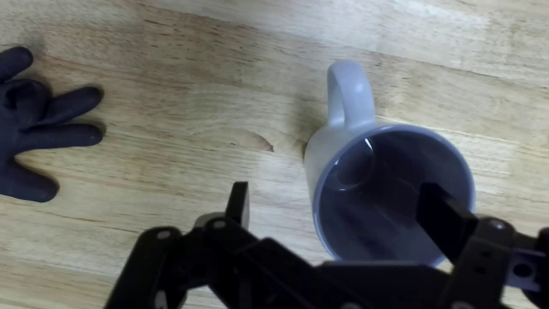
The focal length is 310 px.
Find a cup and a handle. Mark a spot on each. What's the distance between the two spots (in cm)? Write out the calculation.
Cup: at (372, 158), depth ≈ 28.1 cm
Handle: at (351, 108), depth ≈ 17.4 cm
Offset across the image ≈ 5.2 cm
Depth offset = 28.1 - 17.4 = 10.7 cm
Total distance = √(offset across the image² + depth offset²) = √(5.2² + 10.7²) = 11.9 cm
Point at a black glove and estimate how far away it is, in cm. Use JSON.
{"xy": [33, 112], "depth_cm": 25.6}
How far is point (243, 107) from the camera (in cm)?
27.9
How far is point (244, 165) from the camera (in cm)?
29.0
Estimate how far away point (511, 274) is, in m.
0.114
